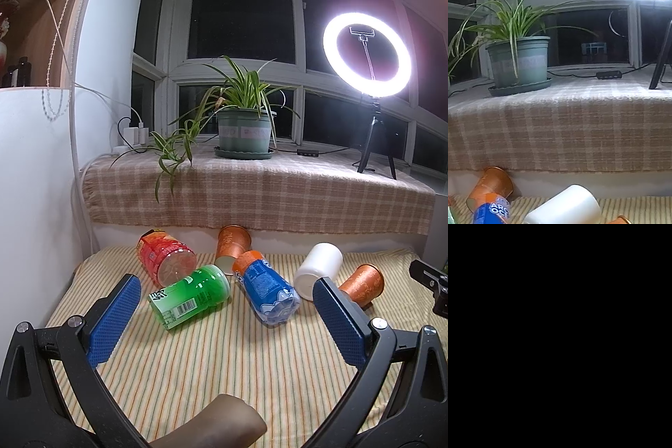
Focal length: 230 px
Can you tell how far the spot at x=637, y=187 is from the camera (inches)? Around 15.2 inches
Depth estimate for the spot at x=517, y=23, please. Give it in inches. Around 18.6 inches
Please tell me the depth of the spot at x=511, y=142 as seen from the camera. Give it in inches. Around 16.0 inches
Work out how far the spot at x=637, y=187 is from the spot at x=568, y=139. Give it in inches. Around 6.2 inches
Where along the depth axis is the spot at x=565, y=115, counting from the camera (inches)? Around 14.6 inches
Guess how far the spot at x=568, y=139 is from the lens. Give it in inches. Around 15.0 inches
